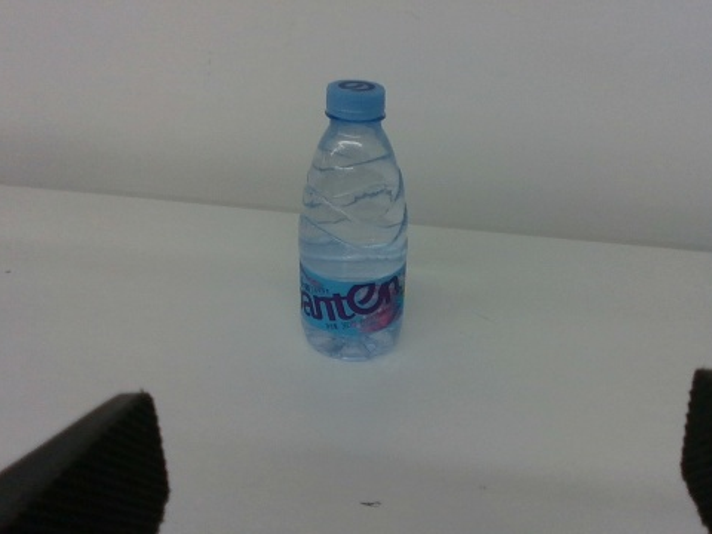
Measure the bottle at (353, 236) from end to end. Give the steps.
Real size ≈ 16.2 cm
Endpoints: (353, 80), (353, 359)
Apparent size = 359 - 80 = 279 px
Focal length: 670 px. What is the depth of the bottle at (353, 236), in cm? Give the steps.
Distance from the camera = focal length * real size / apparent size = 670 * 16.2 / 279 = 38.9 cm
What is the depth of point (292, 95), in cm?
59.0
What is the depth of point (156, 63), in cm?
58.5
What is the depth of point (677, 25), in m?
0.540
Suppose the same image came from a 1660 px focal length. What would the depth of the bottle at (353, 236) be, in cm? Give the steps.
Distance from the camera = focal length * real size / apparent size = 1660 * 16.2 / 279 = 96.4 cm
